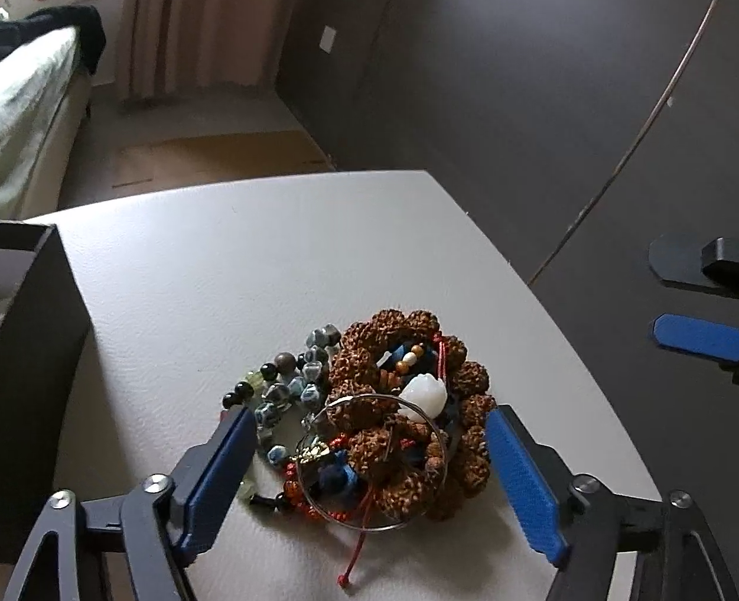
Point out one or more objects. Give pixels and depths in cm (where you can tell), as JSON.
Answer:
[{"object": "white table", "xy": [247, 268], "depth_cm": 18.3}, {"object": "black jewelry box", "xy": [17, 367]}]

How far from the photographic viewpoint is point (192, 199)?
204 millimetres

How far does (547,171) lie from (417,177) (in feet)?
1.23

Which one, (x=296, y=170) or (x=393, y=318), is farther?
(x=296, y=170)

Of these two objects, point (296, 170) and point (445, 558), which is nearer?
point (445, 558)

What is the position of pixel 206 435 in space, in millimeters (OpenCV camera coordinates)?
(-64, 52, 125)

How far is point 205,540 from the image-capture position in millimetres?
63

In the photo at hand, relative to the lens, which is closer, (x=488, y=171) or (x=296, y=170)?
(x=488, y=171)

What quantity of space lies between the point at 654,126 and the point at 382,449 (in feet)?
1.83

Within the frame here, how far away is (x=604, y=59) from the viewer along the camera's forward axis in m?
0.38

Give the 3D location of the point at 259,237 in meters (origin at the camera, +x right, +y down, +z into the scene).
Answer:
(-0.063, -0.036, 0.199)

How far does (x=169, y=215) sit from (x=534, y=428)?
0.783ft

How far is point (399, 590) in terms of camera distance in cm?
10.5

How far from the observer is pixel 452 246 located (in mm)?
244

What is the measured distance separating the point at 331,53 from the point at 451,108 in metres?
0.60

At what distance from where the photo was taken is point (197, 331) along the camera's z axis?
152 mm

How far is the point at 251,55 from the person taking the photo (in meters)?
1.19

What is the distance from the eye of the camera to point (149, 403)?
0.12 m
